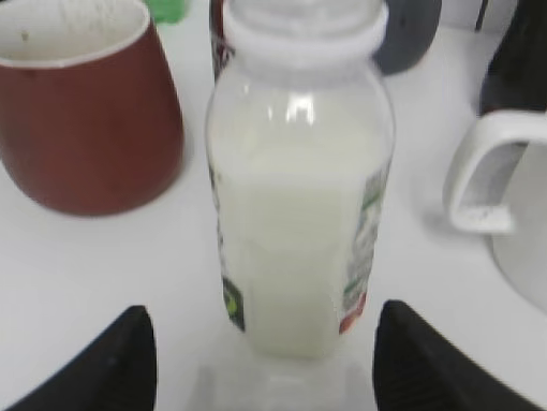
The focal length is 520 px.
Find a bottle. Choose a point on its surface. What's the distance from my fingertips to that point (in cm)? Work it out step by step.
Where the fingertips would meet: at (267, 348), depth: about 12.1 cm
Bottle: at (299, 123), depth: about 12.9 cm
Forward = object depth - fingertip depth = 12.9 - 12.1 = 0.8 cm
Right of the fingertips: about 0.8 cm
Down from the fingertips: about -5.3 cm
Distance = sqrt(forward^2 + right^2 + down^2) = sqrt(0.8^2 + 0.8^2 + (-5.3)^2) = 5.4 cm
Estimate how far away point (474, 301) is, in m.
0.220
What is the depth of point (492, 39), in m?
0.390
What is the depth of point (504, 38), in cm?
28.8
